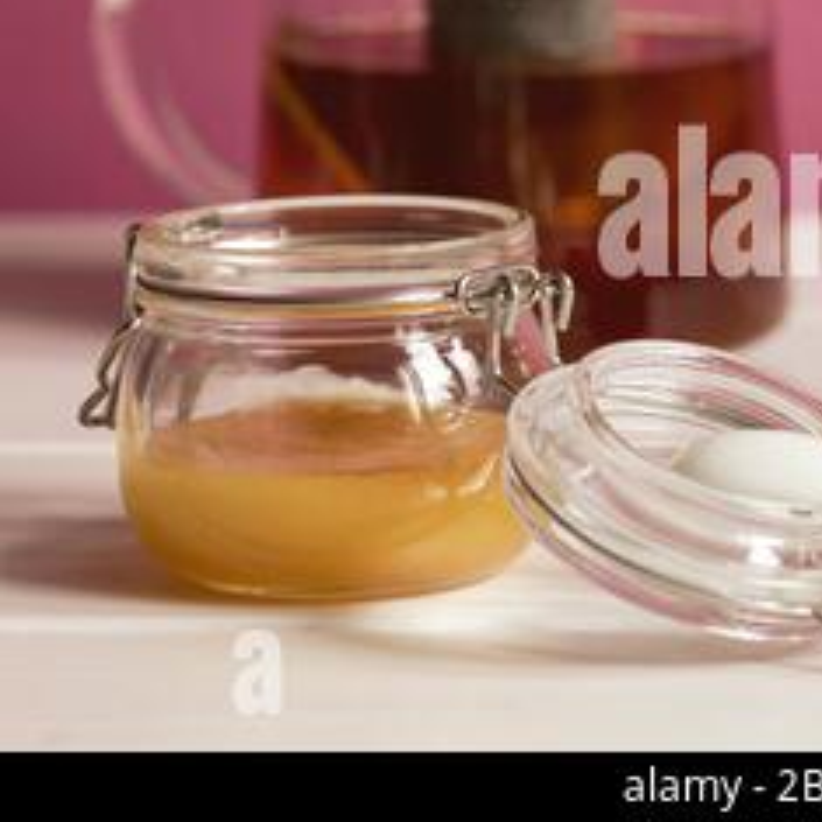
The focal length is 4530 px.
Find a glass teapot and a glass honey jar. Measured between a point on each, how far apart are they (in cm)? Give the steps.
Glass teapot: pixel (501, 43), depth ≈ 107.7 cm
Glass honey jar: pixel (327, 390), depth ≈ 89.6 cm
Offset in the image plane ≈ 8.1 cm
Depth offset = 107.7 − 89.6 = 18.1 cm
Straight-line distance = √(offset in the image plane² + depth offset²) = √(8.1² + 18.1²) = 19.8 cm
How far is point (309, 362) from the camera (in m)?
0.893
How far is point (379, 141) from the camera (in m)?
1.089
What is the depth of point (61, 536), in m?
0.932
